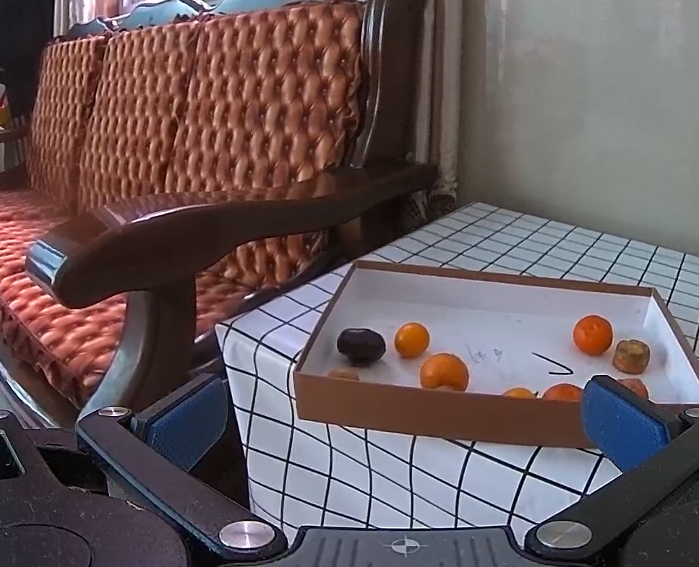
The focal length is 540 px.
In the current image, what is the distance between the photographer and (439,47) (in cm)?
86.5

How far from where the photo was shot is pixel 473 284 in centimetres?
55.6

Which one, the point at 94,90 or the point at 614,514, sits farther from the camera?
the point at 94,90

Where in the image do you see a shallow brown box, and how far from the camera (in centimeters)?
(429, 412), 39.2 centimeters

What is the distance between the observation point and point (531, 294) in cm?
54.4

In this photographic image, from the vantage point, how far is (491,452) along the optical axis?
38.5cm

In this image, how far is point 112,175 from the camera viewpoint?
1.290 metres

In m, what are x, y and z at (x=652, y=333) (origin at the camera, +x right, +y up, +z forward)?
(0.311, -0.056, 0.494)

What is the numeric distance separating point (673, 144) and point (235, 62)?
0.822 meters

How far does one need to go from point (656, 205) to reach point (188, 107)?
3.117 ft

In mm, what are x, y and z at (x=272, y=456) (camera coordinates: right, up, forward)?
(-81, -177, 531)

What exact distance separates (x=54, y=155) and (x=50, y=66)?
1.216 feet

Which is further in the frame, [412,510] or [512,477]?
[412,510]

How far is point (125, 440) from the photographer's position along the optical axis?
8.7 cm

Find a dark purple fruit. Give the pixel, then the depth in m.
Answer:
(361, 345), 0.466 m

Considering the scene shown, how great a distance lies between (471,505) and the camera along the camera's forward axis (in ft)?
1.290

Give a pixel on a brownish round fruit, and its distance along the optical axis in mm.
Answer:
(632, 356), 443 mm

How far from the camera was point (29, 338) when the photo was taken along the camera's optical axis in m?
0.706

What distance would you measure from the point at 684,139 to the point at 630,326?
1.271 ft

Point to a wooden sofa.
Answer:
(176,183)

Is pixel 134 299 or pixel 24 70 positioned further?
pixel 24 70
